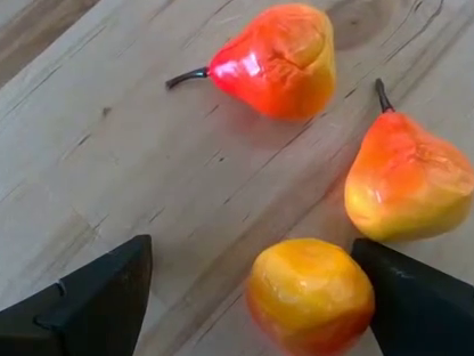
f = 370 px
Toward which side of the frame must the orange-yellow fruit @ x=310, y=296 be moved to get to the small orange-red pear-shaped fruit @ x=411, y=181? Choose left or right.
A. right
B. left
A.
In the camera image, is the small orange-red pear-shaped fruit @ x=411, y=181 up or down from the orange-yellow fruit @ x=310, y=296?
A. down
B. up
B.
